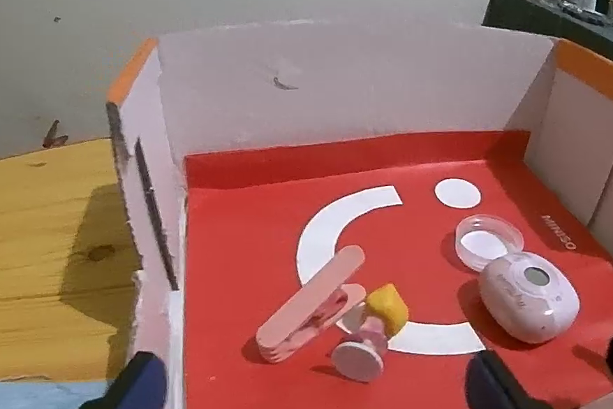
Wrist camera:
Output the position of the white gadget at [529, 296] relative to the camera: x, y, z in metres, axes x right, y down, z forward. (0.099, 0.026, 0.179)
What is the position of the pink clip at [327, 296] in metres, measured from the camera along the axes x right, y down, z forward? (0.005, 0.024, 0.182)
Output the position of the small yellow-haired figurine relative to the camera: x, y, z in metres, axes x right, y down, z forward. (0.017, 0.045, 0.164)
